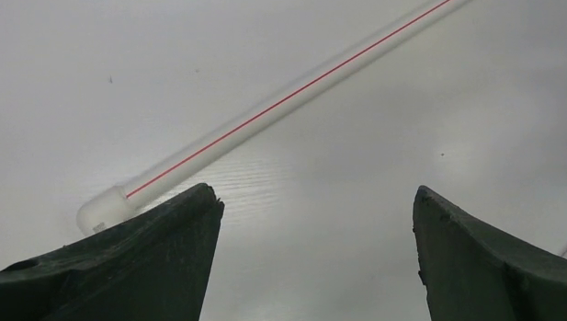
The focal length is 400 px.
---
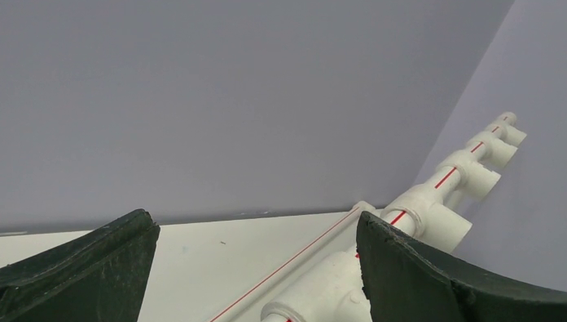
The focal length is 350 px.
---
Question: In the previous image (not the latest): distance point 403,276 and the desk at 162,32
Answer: 39.8 centimeters

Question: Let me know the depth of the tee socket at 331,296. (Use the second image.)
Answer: 16.5 centimeters

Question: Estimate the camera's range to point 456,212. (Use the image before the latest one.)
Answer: 10.7 centimeters

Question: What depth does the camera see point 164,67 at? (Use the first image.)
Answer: 46.3 centimeters

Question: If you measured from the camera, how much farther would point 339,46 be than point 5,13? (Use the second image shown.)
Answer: 24.0 centimeters

